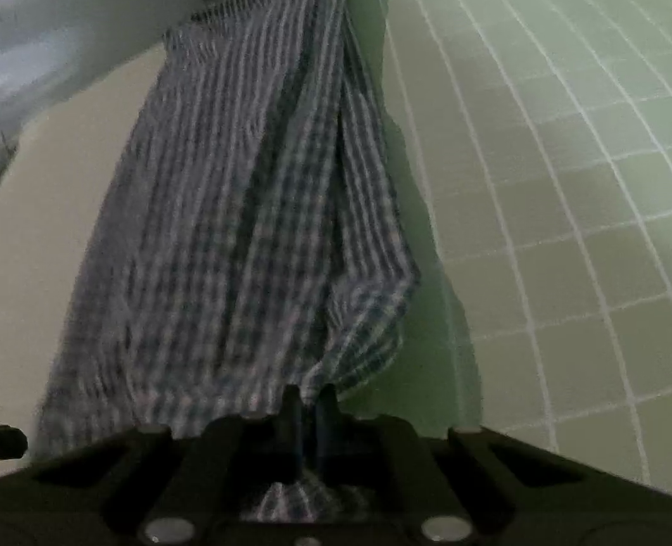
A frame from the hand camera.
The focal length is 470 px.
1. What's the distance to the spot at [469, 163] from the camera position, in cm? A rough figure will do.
~27 cm.
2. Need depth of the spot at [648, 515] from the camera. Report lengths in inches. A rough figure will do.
~2 in.
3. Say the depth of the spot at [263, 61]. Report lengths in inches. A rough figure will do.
~13 in.
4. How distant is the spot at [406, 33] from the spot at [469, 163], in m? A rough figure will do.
~0.18 m.
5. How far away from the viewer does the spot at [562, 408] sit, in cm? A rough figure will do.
~18 cm.
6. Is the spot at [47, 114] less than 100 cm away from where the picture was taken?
Yes.
